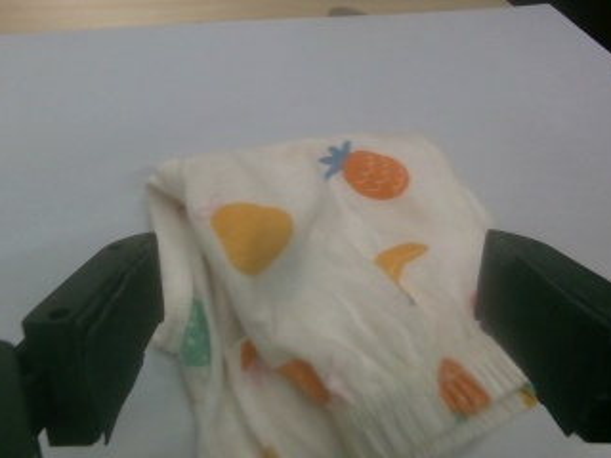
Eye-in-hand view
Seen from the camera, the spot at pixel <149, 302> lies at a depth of 9 centimeters.
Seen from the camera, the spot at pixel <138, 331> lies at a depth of 8 centimeters.
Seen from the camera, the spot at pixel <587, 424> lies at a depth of 7 centimeters.
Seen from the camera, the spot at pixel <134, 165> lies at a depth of 17 centimeters.
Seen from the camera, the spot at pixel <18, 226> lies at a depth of 14 centimeters.
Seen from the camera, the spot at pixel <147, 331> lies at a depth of 9 centimeters.
